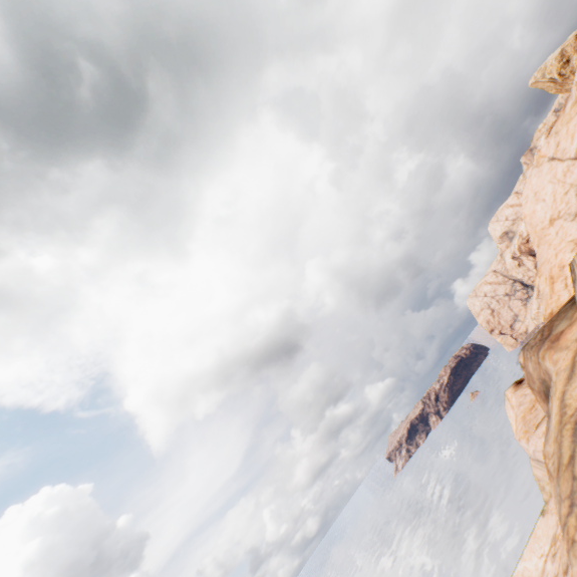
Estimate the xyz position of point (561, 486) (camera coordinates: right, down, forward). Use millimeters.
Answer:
(6603, 4782, 7464)

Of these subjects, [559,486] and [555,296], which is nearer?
[559,486]

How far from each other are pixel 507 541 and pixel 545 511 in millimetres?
55676

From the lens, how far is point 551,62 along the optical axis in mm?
71170

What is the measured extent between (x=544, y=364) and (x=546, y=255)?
10732mm

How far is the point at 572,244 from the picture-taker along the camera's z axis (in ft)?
54.6

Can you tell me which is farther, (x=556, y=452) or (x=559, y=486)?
(x=556, y=452)

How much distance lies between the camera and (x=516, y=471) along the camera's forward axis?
2552 inches

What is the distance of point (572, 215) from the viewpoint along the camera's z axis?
55.5 ft

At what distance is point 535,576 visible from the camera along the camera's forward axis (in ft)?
43.7

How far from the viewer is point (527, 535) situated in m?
48.6

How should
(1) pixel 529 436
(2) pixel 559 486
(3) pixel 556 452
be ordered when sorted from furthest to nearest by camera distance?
1. (1) pixel 529 436
2. (3) pixel 556 452
3. (2) pixel 559 486

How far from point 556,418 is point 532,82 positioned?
103m

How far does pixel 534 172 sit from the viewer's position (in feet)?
66.9

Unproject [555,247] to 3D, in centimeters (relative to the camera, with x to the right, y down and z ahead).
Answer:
(1516, -231, 1766)

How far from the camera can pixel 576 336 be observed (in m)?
9.47

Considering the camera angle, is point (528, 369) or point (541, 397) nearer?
point (541, 397)

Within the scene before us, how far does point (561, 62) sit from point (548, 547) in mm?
96912

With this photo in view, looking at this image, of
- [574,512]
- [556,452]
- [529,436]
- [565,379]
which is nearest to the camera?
[574,512]

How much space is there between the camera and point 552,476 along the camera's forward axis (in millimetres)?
8178

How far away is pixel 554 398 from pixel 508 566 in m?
61.3

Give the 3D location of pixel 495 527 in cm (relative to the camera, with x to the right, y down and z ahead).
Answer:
(3889, 4488, 5840)

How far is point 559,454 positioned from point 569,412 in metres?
1.09
